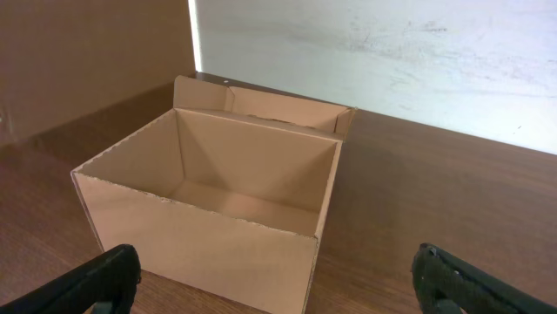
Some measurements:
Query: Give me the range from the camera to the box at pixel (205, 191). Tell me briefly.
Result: Estimated at 355 mm.
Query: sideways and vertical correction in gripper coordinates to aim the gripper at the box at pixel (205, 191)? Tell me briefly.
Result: Move 92 mm to the left and 122 mm down.
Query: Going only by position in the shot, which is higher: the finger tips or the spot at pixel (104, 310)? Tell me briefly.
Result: The finger tips are higher in the shot.
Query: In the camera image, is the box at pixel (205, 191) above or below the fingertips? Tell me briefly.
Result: In the camera image, the box at pixel (205, 191) is above the fingertips.
